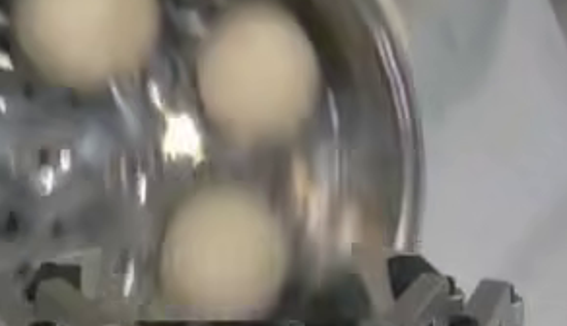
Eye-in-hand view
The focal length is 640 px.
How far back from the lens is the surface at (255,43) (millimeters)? Close to 358 millimeters.
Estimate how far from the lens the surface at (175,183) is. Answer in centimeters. I'd estimate 36.8 centimeters.
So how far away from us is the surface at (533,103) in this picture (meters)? Approximately 0.748 meters.
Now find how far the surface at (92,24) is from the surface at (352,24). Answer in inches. About 5.9 inches, straight-line.
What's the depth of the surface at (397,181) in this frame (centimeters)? It's roughly 38.4 centimeters from the lens.
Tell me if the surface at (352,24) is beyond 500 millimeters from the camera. no
